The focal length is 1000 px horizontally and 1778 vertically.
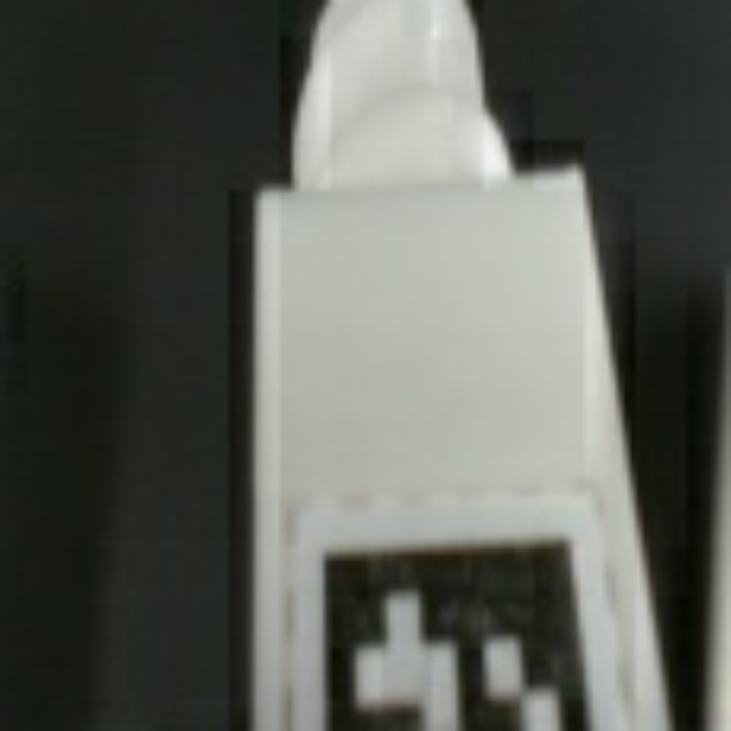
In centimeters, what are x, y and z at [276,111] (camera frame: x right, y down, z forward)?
(-1.9, -3.1, 21.7)

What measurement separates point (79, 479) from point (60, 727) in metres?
0.032

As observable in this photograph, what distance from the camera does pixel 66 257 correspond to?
0.730 feet

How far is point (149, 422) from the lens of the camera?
22.3 centimetres

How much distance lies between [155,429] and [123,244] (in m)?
0.024

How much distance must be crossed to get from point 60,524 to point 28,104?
5.3 cm

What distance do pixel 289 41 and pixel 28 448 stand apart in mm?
77

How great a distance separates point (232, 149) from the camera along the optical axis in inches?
8.58

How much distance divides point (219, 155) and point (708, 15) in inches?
4.24

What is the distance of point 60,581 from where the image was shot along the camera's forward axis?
229 mm

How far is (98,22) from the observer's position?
0.218 m

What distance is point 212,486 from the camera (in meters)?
0.224

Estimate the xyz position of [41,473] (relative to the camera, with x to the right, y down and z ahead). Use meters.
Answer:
(-0.072, 0.013, 0.227)

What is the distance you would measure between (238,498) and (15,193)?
0.062m

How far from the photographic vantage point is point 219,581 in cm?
22.6

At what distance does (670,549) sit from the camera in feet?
0.724

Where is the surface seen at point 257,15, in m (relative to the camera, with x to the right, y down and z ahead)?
(-0.023, -0.043, 0.216)

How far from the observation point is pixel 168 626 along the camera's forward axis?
22.8 cm
